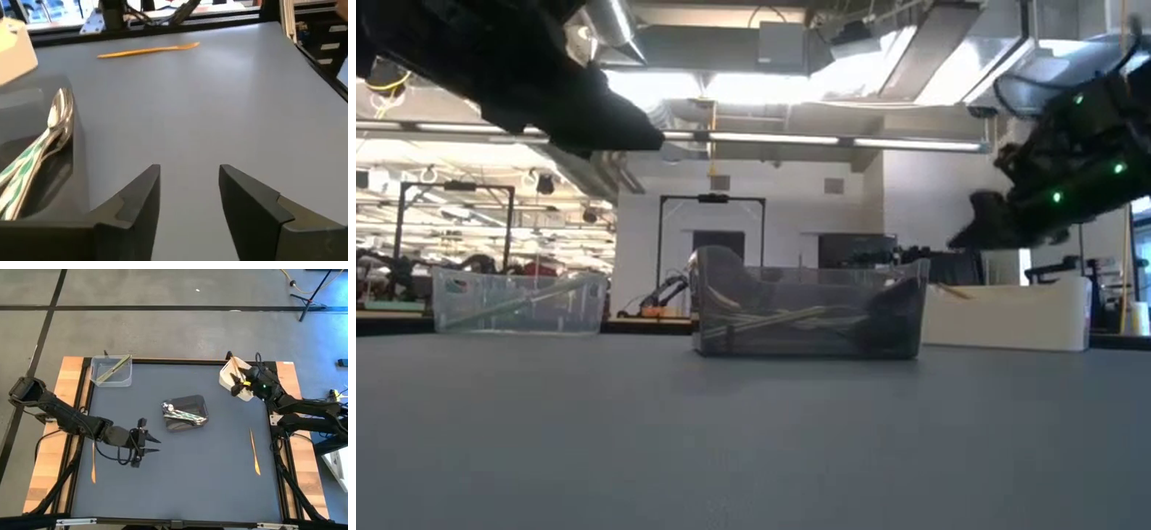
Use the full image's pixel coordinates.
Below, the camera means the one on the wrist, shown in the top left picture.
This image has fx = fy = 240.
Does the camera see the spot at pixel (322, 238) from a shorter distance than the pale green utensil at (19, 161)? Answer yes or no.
Yes.

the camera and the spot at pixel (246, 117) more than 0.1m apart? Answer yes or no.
Yes.

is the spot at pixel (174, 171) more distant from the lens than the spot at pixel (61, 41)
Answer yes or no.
No.

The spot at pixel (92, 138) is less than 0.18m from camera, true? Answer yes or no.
No.

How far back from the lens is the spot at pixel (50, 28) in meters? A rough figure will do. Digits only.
0.57

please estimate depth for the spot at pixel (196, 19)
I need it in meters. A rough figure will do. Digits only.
0.57

